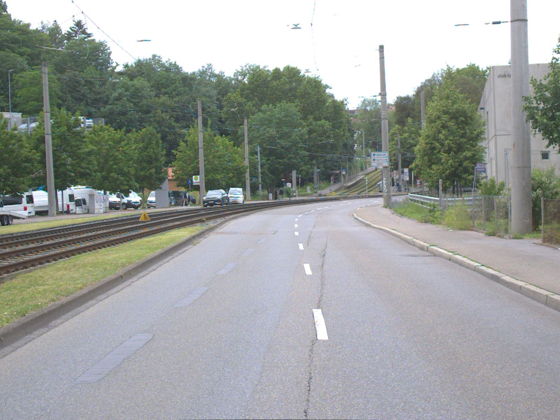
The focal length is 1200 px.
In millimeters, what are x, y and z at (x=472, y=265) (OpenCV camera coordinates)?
(3693, 1059, 23051)

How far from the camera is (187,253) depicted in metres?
27.6

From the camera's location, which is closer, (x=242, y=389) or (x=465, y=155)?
(x=242, y=389)

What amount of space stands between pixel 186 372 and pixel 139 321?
3.76 meters

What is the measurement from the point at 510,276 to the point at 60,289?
23.5 ft

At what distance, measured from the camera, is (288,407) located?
27.5ft

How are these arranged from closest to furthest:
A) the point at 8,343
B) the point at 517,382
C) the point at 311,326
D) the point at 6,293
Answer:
the point at 517,382 < the point at 8,343 < the point at 311,326 < the point at 6,293

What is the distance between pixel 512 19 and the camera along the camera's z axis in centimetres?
3402

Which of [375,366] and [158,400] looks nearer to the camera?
[158,400]

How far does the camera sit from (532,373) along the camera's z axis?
10.0 meters

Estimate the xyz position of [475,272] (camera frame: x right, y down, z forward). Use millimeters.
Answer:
(3432, 1094, 21073)

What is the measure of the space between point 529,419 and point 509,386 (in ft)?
4.44

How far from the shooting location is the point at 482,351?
1133 cm

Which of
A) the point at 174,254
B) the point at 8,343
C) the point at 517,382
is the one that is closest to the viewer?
the point at 517,382

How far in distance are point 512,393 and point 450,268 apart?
519 inches

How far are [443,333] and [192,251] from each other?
1658 centimetres

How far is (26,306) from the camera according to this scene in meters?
14.5

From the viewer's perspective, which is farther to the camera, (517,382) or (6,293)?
(6,293)

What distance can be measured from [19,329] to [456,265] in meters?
12.9

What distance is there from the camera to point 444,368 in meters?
10.2

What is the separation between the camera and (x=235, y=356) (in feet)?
35.8

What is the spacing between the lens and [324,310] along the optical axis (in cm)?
1482

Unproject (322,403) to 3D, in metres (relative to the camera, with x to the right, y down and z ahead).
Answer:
(0.30, 1.37, 8.59)
